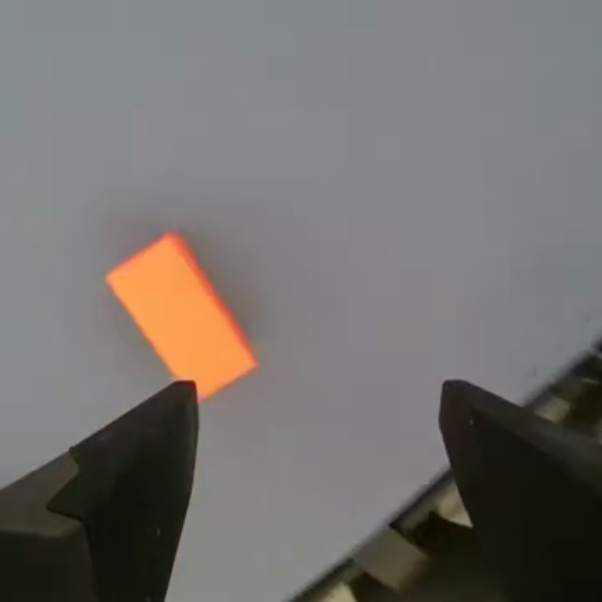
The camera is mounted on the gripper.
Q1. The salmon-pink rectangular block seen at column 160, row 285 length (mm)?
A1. 60 millimetres.

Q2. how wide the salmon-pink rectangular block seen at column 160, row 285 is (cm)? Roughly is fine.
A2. 3 centimetres.

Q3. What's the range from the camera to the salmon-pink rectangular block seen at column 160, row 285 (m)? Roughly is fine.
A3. 0.20 metres.

